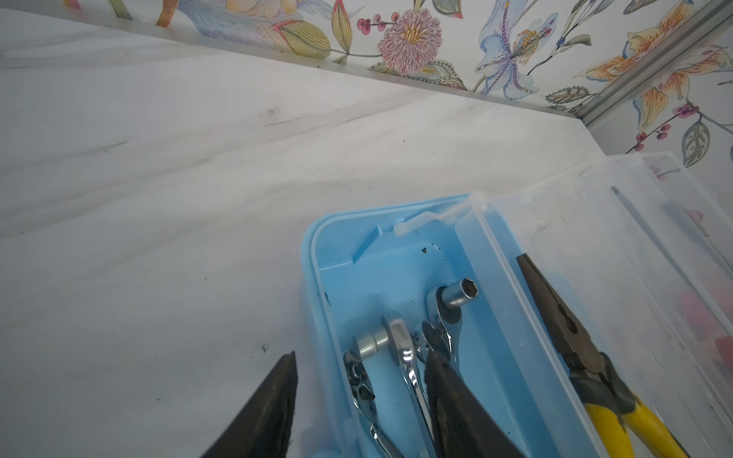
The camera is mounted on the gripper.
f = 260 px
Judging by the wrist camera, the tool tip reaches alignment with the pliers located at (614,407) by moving down.
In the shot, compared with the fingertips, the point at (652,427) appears lower.
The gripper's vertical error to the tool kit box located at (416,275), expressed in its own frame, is 5.4 cm down.
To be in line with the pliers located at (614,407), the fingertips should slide 13.2 cm right.
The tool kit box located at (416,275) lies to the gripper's right.
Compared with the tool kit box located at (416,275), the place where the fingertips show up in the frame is lower.
